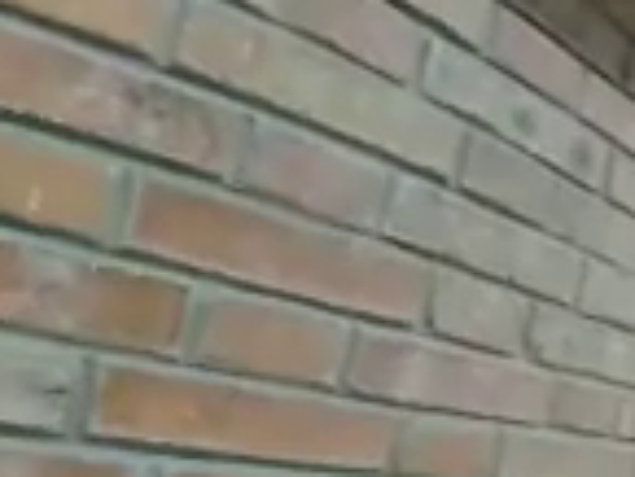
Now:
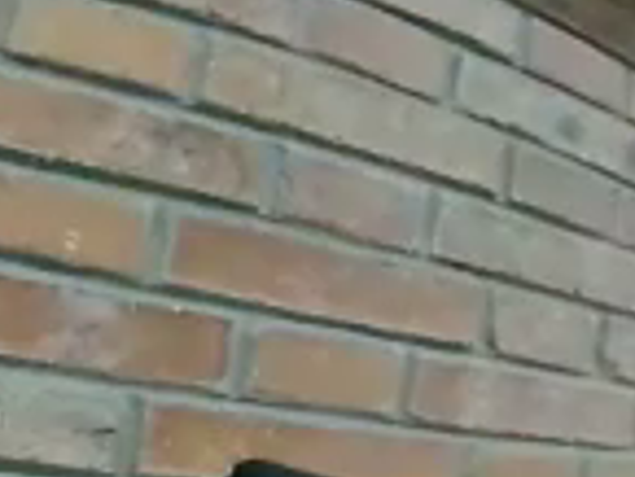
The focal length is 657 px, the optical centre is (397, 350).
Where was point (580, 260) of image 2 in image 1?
[518, 248]
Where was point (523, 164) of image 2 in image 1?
[477, 152]
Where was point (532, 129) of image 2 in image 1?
[489, 118]
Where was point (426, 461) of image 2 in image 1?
[364, 432]
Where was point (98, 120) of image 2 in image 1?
[70, 76]
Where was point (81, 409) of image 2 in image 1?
[34, 368]
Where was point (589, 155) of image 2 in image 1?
[538, 148]
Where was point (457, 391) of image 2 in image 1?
[394, 366]
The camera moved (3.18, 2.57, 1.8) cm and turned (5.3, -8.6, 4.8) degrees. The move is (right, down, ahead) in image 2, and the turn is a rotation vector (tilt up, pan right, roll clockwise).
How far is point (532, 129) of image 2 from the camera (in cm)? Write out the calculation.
Same point in image 1: (489, 118)
Lens distortion: too large to triangulate
Depth ≈ 50.9 cm
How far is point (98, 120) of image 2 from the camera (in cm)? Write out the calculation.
Same point in image 1: (70, 76)
Lens distortion: too large to triangulate
Depth ≈ 35.9 cm
